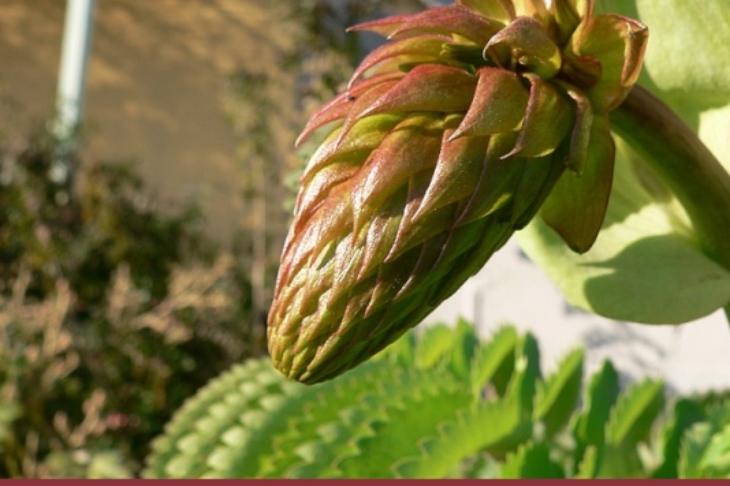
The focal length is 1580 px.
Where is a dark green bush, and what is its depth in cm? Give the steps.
Location: (101, 314)
Edges: (99, 475), (104, 164)
Size in pixels = sqrt((104 - 99)^2 + (475 - 164)^2) = 311 px
Real size: about 89.1 cm
Depth = focal length * real size / size in pixels = 1580 * 89.1 / 311 = 452.7 cm
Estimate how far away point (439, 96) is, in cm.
217.4
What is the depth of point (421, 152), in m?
2.17
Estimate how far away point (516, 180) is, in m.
2.17
